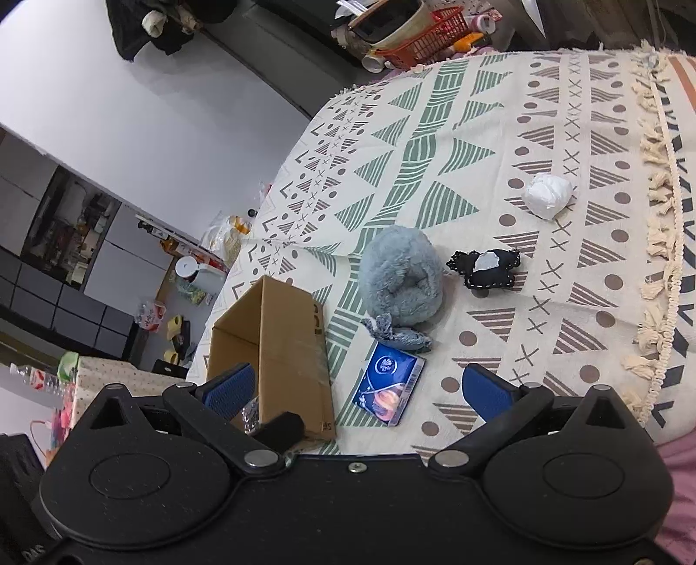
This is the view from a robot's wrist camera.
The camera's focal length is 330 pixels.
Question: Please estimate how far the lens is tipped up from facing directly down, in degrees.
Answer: 49°

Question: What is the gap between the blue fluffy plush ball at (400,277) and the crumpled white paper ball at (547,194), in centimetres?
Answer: 10.1 cm

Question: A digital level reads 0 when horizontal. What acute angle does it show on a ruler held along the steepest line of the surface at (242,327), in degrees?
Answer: 81°

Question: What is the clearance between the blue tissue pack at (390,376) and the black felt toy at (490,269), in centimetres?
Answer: 7.6 cm

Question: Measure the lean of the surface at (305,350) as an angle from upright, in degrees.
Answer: 2°

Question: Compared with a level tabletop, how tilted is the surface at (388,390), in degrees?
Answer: 8°

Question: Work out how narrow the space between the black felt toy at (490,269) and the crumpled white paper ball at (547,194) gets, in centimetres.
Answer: 4.6 cm

